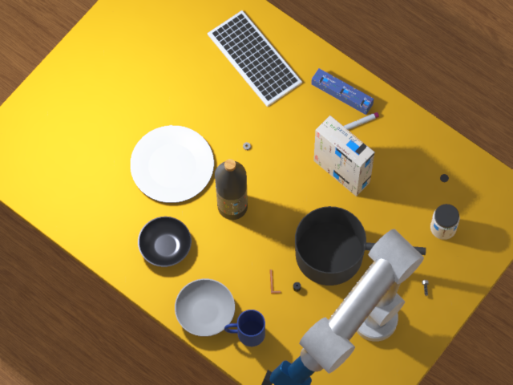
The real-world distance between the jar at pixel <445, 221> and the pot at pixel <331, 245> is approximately 1 ft.
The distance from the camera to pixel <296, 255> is 15 ft.
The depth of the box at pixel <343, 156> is 15 ft.
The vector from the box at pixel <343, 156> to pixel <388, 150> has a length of 1 ft.
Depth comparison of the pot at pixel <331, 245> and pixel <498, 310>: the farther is pixel <498, 310>.
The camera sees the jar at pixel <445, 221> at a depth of 15 ft.
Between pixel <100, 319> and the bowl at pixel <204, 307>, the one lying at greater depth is pixel <100, 319>.
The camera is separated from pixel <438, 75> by 19 ft.
